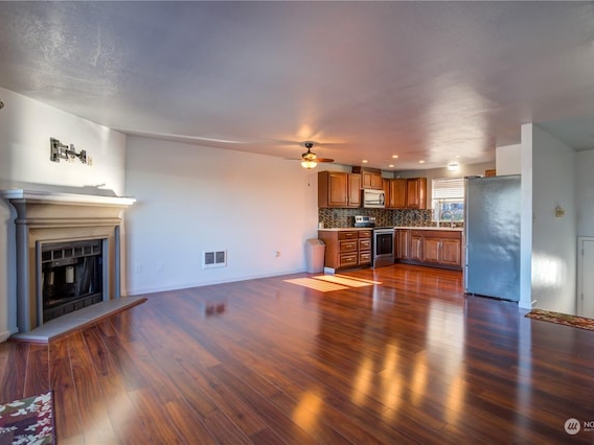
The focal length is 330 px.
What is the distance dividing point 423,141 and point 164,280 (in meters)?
4.59

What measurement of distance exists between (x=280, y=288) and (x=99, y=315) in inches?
100.0

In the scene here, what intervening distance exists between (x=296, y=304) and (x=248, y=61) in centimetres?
308

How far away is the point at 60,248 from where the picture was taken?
3.91 m

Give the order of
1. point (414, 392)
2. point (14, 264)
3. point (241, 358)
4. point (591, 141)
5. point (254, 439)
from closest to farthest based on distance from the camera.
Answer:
point (254, 439) → point (414, 392) → point (241, 358) → point (14, 264) → point (591, 141)

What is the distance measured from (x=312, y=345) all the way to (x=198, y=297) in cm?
242

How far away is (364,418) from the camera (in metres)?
1.95

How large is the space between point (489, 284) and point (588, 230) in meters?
2.55

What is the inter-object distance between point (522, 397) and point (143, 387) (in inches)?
101

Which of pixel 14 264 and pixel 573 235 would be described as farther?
pixel 573 235

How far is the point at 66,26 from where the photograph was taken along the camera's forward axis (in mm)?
2096

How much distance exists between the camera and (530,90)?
299 centimetres

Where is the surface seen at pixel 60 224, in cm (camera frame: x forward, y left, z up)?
(372, 258, -2)

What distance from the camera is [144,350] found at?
9.82 ft

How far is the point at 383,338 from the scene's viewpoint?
322cm

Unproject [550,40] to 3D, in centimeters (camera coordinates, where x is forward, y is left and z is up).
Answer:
(212, -165, 119)

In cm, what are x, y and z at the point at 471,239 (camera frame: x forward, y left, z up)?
(490, -261, -26)

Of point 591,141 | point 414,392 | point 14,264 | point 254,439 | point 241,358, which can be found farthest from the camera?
point 591,141

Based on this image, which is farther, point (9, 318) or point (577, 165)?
point (577, 165)

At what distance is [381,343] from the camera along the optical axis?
3.11 m

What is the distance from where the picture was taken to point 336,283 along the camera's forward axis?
19.4 feet

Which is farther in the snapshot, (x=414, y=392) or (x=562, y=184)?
(x=562, y=184)

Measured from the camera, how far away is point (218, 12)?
189 cm
